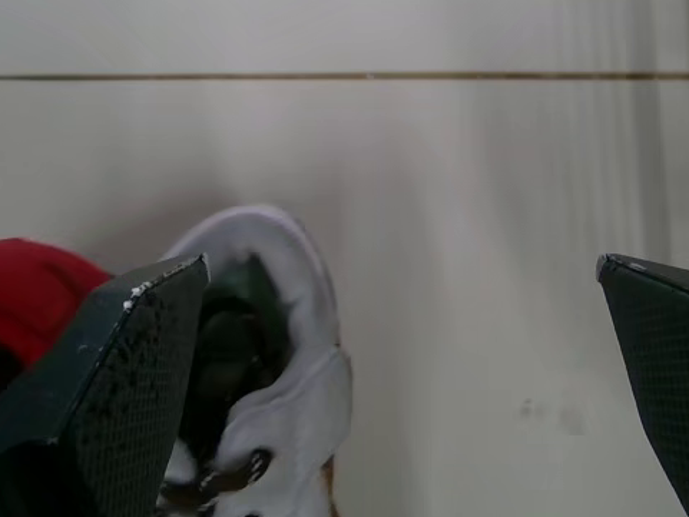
how far is the surface at (656, 294) from the surface at (285, 473) in real life
[inches] Digits only.

3.2

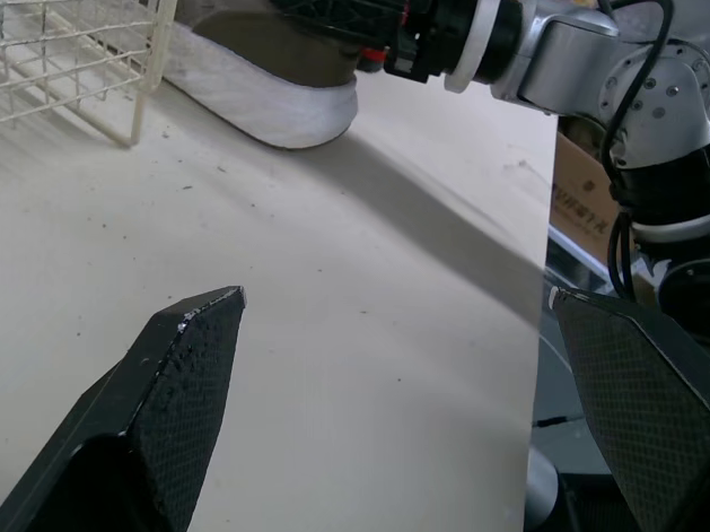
how far is the surface at (472, 203) from the surface at (458, 437) in real life
[inches] Digits only.

7.1

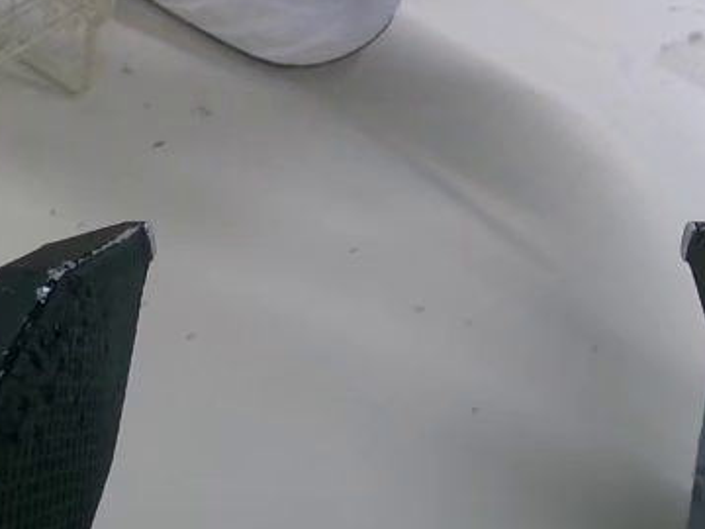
how far is the surface at (114, 91) from the surface at (149, 59) in real life
[inches] Digits only.

0.8

